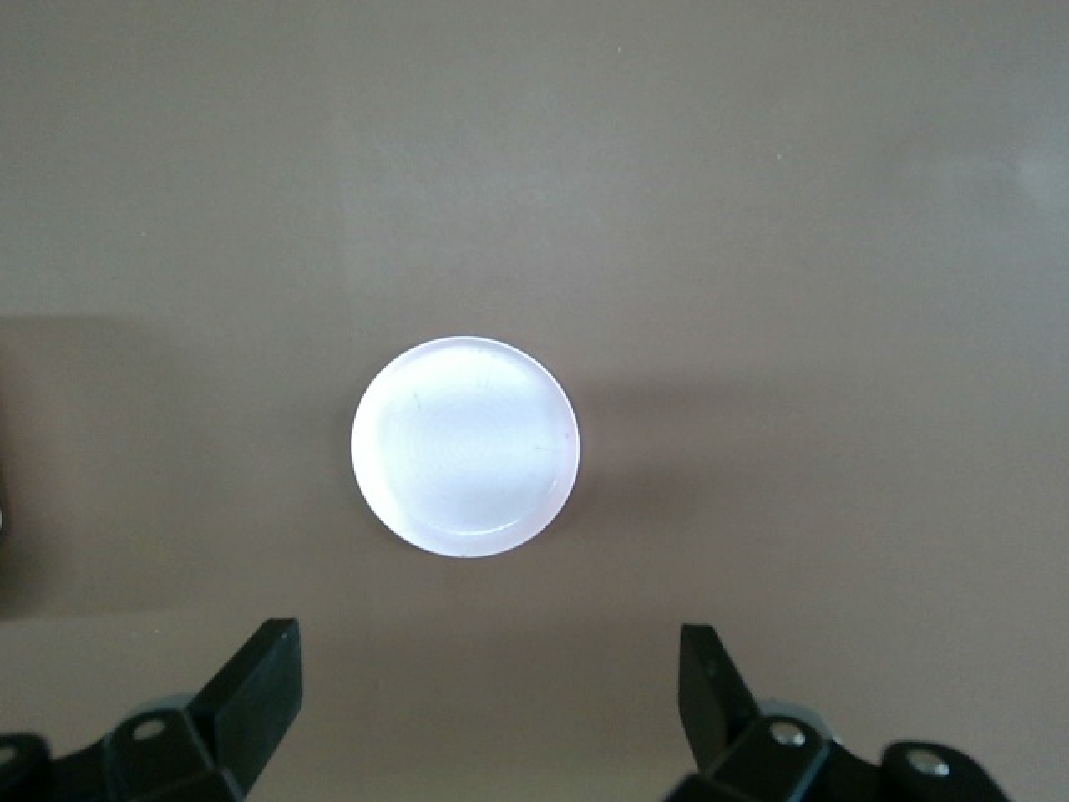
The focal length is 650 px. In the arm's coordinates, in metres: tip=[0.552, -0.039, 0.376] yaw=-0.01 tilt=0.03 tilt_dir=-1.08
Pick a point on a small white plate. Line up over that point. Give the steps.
Small white plate: at (465, 430)
Going straight down, the gripper lands at: (513, 410)
Gap right in the picture ≈ -0.040 m
Gap up in the picture ≈ -0.016 m
Picture right, in the arm's axes = (cos(yaw), sin(yaw)) = (cos(-0.01), sin(-0.01)) = (1.000, -0.010)
Picture up, in the arm's axes = (-sin(yaw), cos(yaw)) = (0.010, 1.000)
Move = gap right * picture right + gap up * picture up = -0.040 * (1.000, -0.010) + (-0.016) * (0.010, 1.000) = (-0.040, -0.016) m
Goal = tip + move = (0.552, -0.039) + (-0.040, -0.016) = (0.512, -0.055) m
Length of the move = sqrt((-0.040)^2 + (-0.016)^2) = 0.043 m
Already lined up (within 0.02 m)? 0.043 >= 0.02, so no
